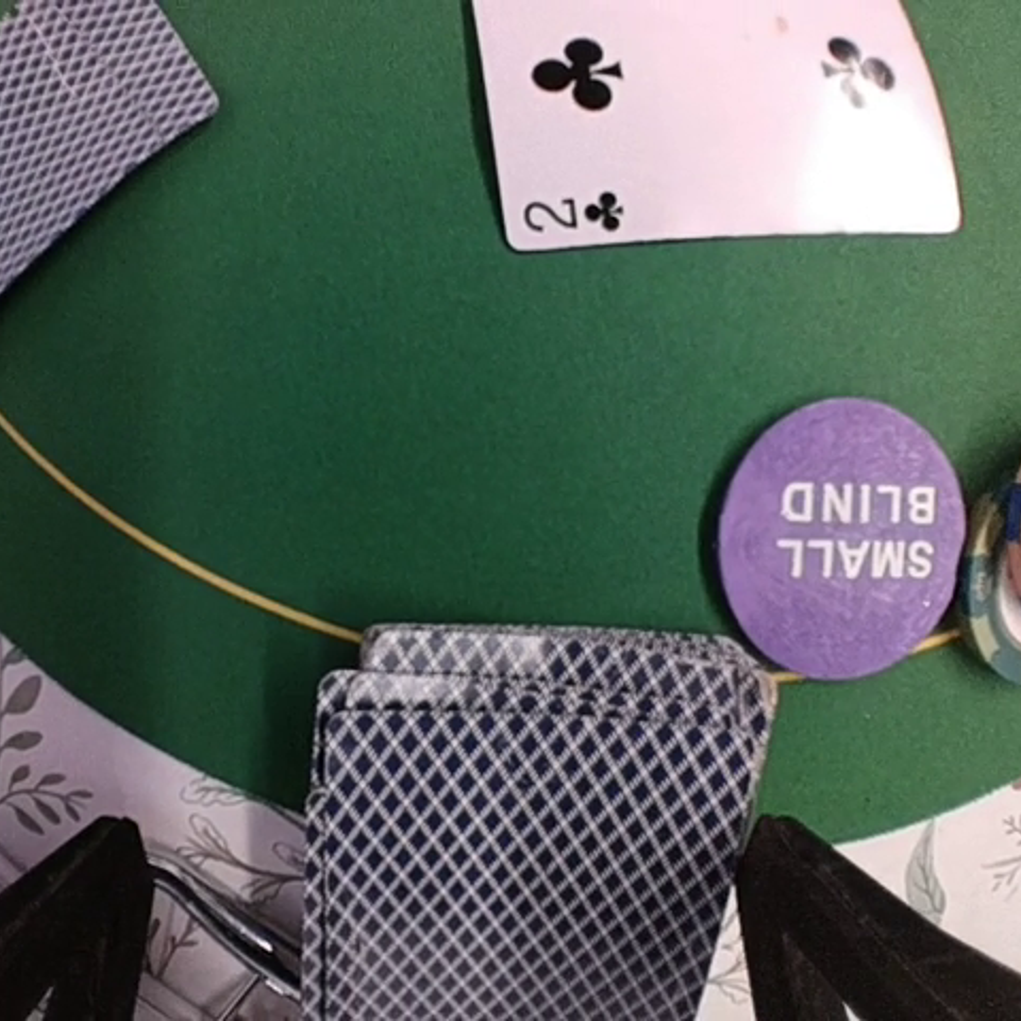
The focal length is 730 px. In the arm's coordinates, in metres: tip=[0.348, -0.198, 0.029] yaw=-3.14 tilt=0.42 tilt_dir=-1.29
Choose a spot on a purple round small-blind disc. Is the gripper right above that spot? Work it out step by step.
Purple round small-blind disc: pixel (843, 509)
Going straight down, the gripper lands at: (446, 861)
Offset right in the image ≈ 0.061 m
Offset up in the image ≈ 0.050 m
Image right, in the arm's axes = (cos(yaw), sin(yaw)) = (cos(-3.14), sin(-3.14)) = (-1.000, -0.002)
Image up, in the arm's axes = (-sin(yaw), cos(yaw)) = (0.002, -1.000)
Move = offset right × image right + offset up × image up = 0.061 × (-1.000, -0.002) + 0.050 × (0.002, -1.000) = (-0.061, -0.050) m
Target = tip + move = (0.348, -0.198) + (-0.061, -0.050) = (0.287, -0.248) m
Length of the move = √((-0.061)² + (-0.050)²) = 0.079 m
Lined up (within 0.02 m)? 0.079 ≥ 0.02, so no
